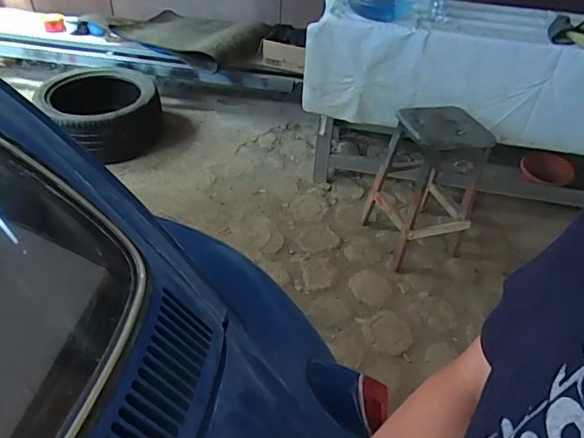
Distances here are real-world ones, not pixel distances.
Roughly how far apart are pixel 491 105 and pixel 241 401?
5.066 feet

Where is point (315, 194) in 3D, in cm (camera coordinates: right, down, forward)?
(11.1, -11.4, 220.5)

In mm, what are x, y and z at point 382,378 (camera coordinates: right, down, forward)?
(301, 532, 1556)

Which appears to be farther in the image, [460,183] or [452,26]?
[460,183]

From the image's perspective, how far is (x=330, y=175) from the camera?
2.256 metres

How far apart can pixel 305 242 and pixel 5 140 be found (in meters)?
1.467

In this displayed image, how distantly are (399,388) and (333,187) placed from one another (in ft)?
3.305

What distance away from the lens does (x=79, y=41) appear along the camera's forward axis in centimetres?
254.1

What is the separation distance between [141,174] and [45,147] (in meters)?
1.724

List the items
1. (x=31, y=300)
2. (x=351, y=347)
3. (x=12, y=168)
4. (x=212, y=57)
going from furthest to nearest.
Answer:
(x=212, y=57) > (x=351, y=347) > (x=31, y=300) > (x=12, y=168)

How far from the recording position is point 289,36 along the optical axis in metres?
2.253

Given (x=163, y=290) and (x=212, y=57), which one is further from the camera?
(x=212, y=57)

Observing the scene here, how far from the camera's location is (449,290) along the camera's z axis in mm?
1799

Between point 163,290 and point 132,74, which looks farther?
point 132,74

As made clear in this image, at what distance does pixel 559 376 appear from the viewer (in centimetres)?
28.2

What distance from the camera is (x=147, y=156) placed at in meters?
2.377

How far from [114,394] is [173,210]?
167.2 centimetres

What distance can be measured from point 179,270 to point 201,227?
133.9cm

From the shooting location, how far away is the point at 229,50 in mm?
2382

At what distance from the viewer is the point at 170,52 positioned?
242.6cm

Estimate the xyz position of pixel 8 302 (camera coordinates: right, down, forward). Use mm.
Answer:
(-385, 113, 632)

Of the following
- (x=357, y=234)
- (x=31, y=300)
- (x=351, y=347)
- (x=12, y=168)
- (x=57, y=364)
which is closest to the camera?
(x=57, y=364)

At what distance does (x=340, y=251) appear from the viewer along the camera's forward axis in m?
1.941
